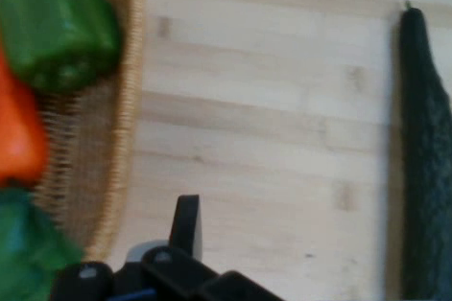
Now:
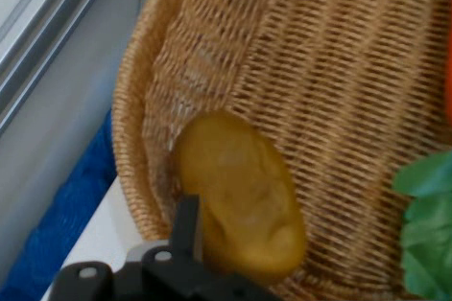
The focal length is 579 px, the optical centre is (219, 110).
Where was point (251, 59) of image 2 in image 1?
out of view
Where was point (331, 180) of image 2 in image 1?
out of view
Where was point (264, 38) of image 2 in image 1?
out of view
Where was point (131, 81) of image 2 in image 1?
out of view
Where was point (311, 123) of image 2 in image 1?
out of view
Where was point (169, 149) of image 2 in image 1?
out of view
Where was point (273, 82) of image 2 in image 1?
out of view
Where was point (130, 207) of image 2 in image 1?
out of view
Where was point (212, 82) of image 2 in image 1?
out of view
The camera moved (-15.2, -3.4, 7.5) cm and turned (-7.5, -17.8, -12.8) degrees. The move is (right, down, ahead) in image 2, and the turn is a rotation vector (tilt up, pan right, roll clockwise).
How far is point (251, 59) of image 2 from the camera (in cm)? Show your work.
In image 1: out of view, so can't triangulate
Estimated depth: about 35.9 cm
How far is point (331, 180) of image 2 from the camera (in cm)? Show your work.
In image 1: out of view, so can't triangulate
Estimated depth: about 33.0 cm
